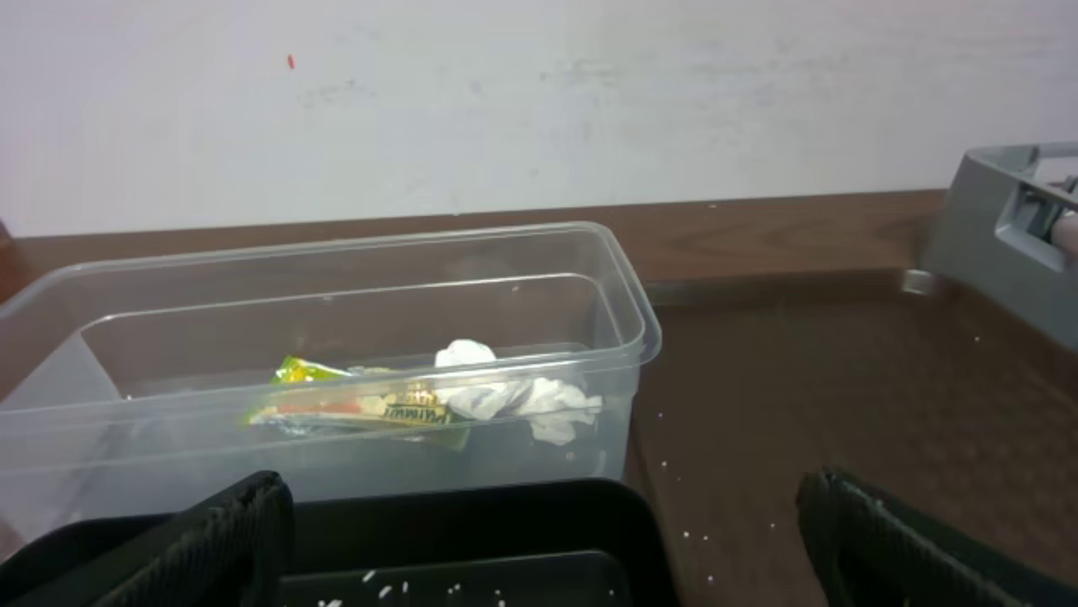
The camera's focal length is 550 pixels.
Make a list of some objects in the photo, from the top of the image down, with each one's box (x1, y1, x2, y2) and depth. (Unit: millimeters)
gray plastic crate: [920, 142, 1078, 351], 404 mm
clear plastic container: [0, 223, 660, 540], 341 mm
crumpled white tissue: [436, 339, 603, 445], 237 mm
yellow snack wrapper: [246, 356, 468, 450], 226 mm
black tray: [0, 481, 677, 607], 260 mm

